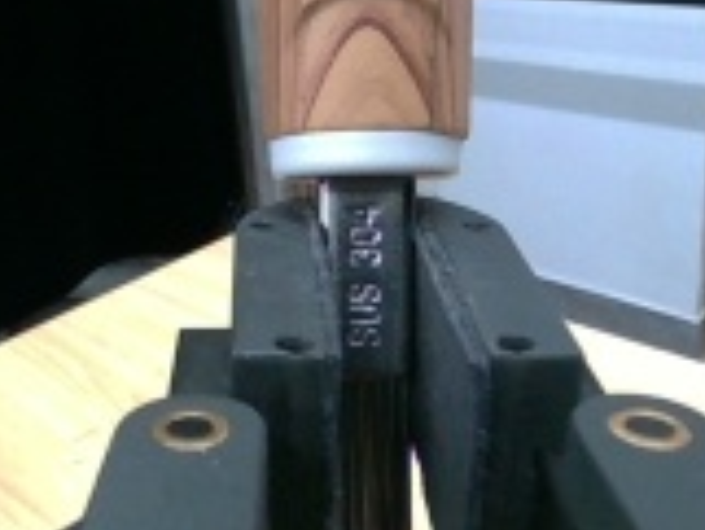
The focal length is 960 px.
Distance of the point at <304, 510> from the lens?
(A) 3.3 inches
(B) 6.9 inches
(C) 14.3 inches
(A)
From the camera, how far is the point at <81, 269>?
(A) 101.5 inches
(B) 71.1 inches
(B)
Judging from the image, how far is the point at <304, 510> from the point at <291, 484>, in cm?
0.3 centimetres
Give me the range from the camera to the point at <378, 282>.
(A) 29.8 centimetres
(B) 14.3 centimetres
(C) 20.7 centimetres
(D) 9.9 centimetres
(D)
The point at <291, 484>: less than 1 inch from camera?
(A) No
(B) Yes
(A)
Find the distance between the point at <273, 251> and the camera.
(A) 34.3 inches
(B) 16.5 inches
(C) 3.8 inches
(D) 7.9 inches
(C)
